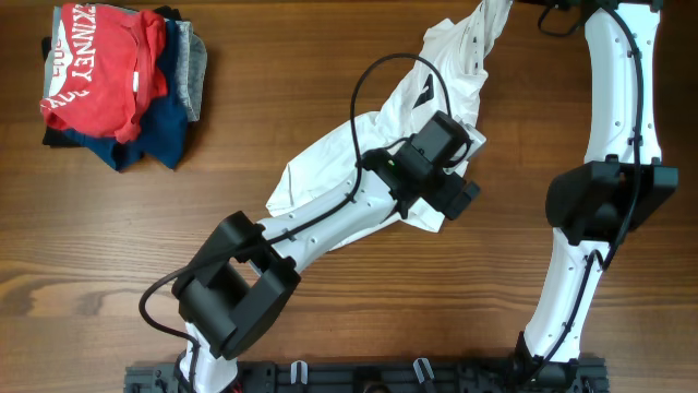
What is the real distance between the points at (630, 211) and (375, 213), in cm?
28.2
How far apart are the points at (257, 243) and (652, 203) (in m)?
0.42
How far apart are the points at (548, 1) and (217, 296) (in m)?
0.59
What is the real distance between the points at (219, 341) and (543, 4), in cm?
63.0
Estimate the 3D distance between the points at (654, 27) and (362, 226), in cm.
38.6
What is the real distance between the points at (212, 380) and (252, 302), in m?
0.24
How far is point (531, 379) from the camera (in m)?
0.69
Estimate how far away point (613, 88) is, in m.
0.53
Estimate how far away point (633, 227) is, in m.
0.57
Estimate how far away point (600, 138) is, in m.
0.54
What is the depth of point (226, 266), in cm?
50.5
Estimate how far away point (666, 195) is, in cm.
52.1
